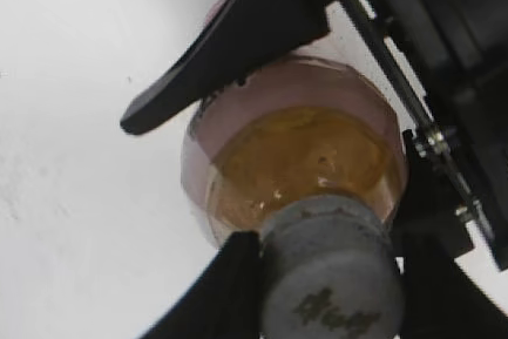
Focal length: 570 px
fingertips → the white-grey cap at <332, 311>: 1.8 cm
